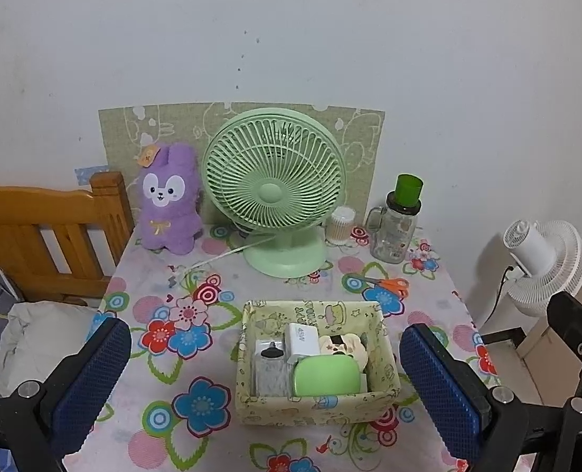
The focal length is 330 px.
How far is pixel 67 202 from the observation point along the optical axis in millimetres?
629

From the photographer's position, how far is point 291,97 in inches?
23.31

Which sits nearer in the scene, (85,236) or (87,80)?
(87,80)

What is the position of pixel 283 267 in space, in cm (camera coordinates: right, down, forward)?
(-1.4, 6.1, 63.1)

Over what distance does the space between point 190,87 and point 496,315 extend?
143.8cm

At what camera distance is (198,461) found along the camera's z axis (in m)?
0.338

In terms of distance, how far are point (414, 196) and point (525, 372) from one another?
52.86 inches

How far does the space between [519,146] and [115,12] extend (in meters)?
0.985

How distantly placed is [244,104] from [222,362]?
47.0cm

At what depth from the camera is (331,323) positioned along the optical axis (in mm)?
475

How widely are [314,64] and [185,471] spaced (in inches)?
27.35

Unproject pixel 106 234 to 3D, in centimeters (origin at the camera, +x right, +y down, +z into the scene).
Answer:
(-43.9, -0.2, 68.9)

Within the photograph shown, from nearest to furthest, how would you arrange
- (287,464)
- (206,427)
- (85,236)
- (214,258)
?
(287,464), (206,427), (214,258), (85,236)

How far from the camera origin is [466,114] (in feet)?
2.068

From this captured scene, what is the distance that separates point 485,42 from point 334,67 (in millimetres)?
363

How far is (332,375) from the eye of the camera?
15.60 inches

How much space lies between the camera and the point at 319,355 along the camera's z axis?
42.1cm

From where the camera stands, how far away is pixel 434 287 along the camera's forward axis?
628mm

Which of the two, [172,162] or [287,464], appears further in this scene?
[172,162]

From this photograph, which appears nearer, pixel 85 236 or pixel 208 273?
pixel 208 273

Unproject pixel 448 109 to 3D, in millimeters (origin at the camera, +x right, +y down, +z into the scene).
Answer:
(355, -276, 624)

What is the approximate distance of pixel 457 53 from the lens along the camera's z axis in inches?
21.30

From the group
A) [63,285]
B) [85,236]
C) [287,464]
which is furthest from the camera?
[63,285]
